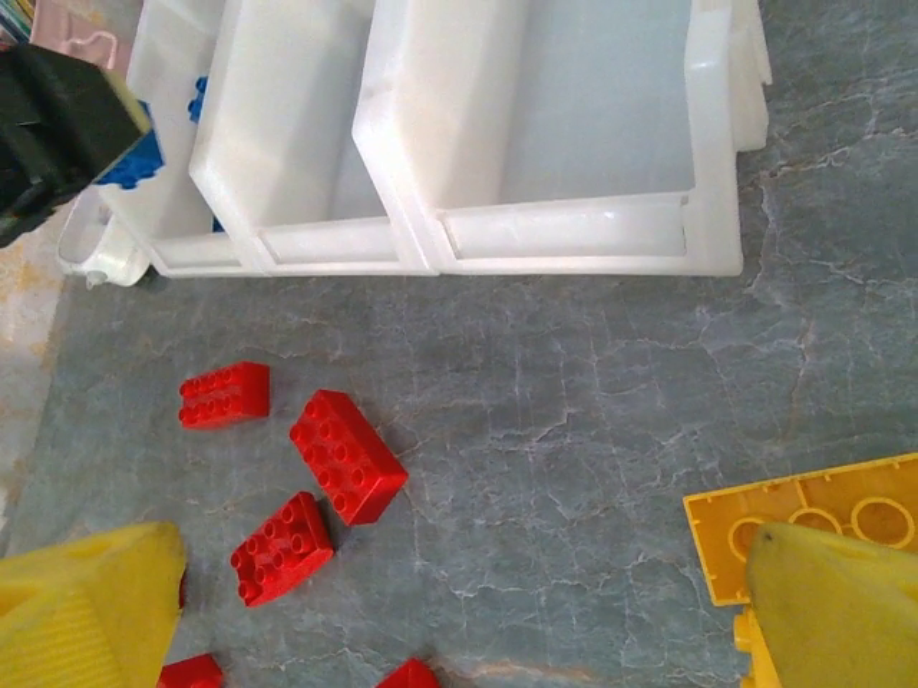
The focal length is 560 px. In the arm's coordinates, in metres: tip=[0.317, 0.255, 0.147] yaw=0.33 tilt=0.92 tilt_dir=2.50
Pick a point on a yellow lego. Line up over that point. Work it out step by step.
Yellow lego: pixel (862, 500)
Spot straight below the gripper: (686, 516)
Gap right in the image: about 0.052 m
Gap up in the image: about 0.007 m
Image right, in the arm's axes = (cos(yaw), sin(yaw)) = (cos(0.33), sin(0.33)) = (0.946, 0.324)
Image up, in the arm's axes = (-sin(yaw), cos(yaw)) = (-0.324, 0.946)
Move = gap right * image right + gap up * image up = 0.052 * (0.946, 0.324) + 0.007 * (-0.324, 0.946) = (0.047, 0.023) m
Goal = tip + move = (0.317, 0.255) + (0.047, 0.023) = (0.364, 0.278) m
Distance to move = sqrt(0.047^2 + 0.023^2) = 0.052 m
Already lined up (within 0.02 m)? 0.052 >= 0.02, so no
